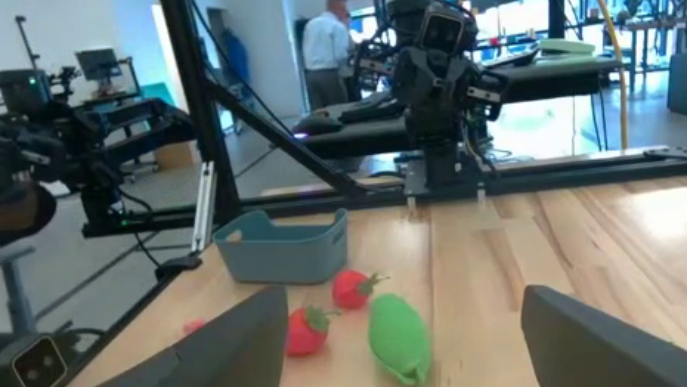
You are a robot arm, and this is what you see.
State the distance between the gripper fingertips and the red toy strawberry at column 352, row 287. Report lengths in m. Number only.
0.386
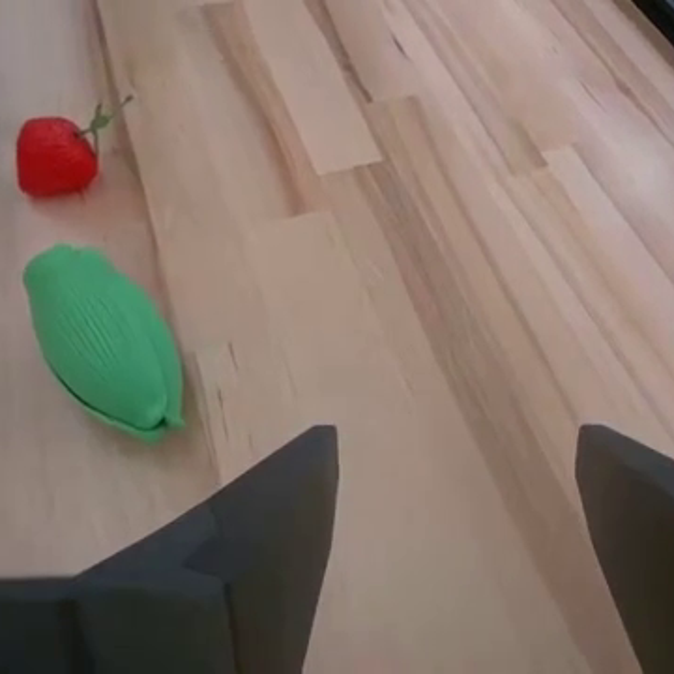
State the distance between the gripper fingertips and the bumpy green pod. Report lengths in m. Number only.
0.185
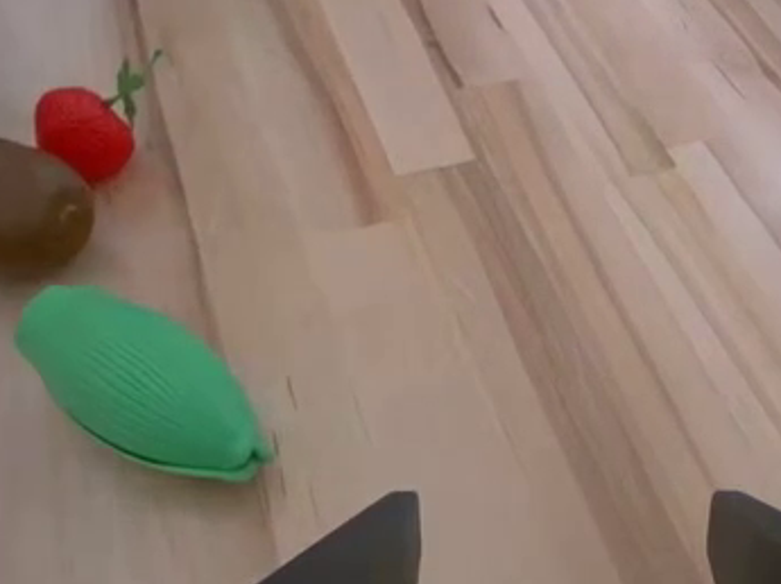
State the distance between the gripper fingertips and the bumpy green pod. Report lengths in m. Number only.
0.182
